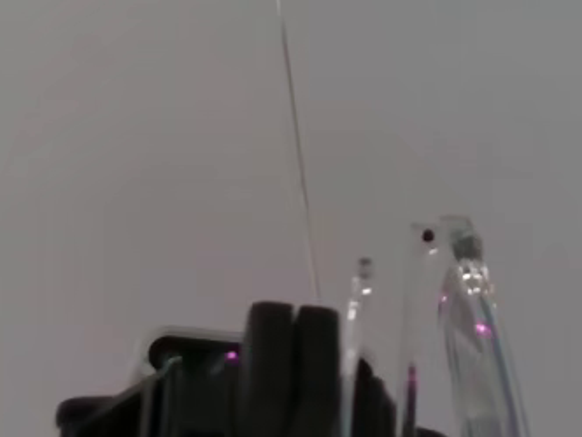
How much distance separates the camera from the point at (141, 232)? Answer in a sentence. Measured from the camera, the point at (141, 232) is 748 millimeters away.
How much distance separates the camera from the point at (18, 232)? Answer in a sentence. Measured from the camera, the point at (18, 232) is 740 millimeters away.
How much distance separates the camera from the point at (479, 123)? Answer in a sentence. Measured from the camera, the point at (479, 123) is 786 millimeters away.
